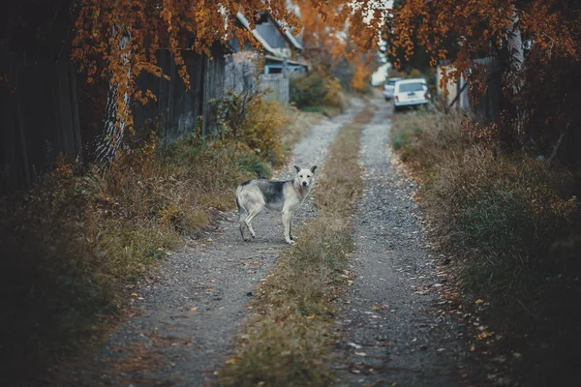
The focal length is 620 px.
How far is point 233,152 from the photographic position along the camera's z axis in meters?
13.4

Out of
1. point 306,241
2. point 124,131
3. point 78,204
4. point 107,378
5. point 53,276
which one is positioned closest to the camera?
point 107,378

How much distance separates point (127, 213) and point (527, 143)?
7786mm

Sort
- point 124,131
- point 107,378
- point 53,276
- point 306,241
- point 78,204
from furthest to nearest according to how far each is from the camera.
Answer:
point 124,131 → point 306,241 → point 78,204 → point 53,276 → point 107,378

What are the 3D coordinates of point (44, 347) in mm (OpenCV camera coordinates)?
(-1987, 1245, 4988)

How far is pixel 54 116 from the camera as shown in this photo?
8.34m

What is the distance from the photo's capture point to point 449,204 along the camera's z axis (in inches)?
391

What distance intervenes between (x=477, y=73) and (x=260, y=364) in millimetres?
9417

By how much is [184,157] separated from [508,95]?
6.36m

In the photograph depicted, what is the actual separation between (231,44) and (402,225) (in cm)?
1320

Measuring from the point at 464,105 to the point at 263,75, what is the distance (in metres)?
9.96

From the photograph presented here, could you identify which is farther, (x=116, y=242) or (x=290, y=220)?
(x=290, y=220)

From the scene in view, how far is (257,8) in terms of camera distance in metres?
8.52

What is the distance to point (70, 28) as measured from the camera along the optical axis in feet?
28.2

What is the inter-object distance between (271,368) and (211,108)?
11.0m

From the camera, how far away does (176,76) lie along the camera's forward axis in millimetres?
13156

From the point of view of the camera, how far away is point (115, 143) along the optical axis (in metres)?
9.27

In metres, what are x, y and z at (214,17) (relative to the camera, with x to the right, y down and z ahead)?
(-0.97, -2.24, 7.88)

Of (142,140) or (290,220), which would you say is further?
(142,140)

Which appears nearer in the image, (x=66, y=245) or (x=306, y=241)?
(x=66, y=245)

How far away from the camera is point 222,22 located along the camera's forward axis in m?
8.02

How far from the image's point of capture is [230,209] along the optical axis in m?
11.0

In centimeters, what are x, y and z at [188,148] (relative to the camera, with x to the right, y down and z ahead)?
(-200, -88, 1209)
